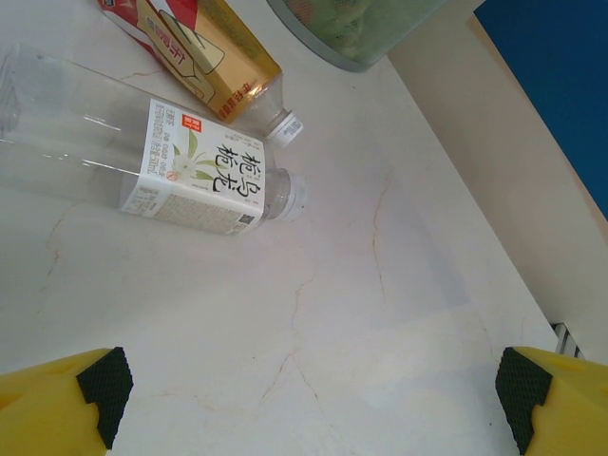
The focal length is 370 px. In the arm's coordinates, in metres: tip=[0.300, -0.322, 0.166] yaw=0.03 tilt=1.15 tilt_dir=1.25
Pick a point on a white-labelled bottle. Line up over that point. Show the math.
White-labelled bottle: pixel (180, 161)
Where the gripper would land: (137, 421)
Error right in the image ~ -0.020 m, ignoring height (the point only appears right of the landing spot because of the viewpoint)
Error up in the image ~ 0.131 m
Image right, in the arm's axes = (cos(yaw), sin(yaw)) = (cos(0.03), sin(0.03)) = (1.000, 0.030)
Image up, in the arm's axes = (-sin(yaw), cos(yaw)) = (-0.030, 1.000)
Move = error right * image right + error up * image up = -0.020 * (1.000, 0.030) + 0.131 * (-0.030, 1.000) = (-0.024, 0.130) m
Target = tip + move = (0.300, -0.322) + (-0.024, 0.130) = (0.276, -0.192) m
Length of the move = sqrt((-0.024)**2 + 0.130**2) = 0.132 m
Lined up already (within 0.02 m)? 0.132 >= 0.02, so no
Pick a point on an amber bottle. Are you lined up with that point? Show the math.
Amber bottle: pixel (204, 52)
Where the gripper would land: (137, 421)
Error right in the image ~ -0.024 m, ignoring height (the point only appears right of the landing spot because of the viewpoint)
Error up in the image ~ 0.231 m
Image right, in the arm's axes = (cos(yaw), sin(yaw)) = (cos(0.03), sin(0.03)) = (1.000, 0.030)
Image up, in the arm's axes = (-sin(yaw), cos(yaw)) = (-0.030, 1.000)
Move = error right * image right + error up * image up = -0.024 * (1.000, 0.030) + 0.231 * (-0.030, 1.000) = (-0.031, 0.230) m
Target = tip + move = (0.300, -0.322) + (-0.031, 0.230) = (0.269, -0.092) m
Length of the move = sqrt((-0.031)**2 + 0.230**2) = 0.232 m
Lined up (within 0.02 m)? 0.232 >= 0.02, so no
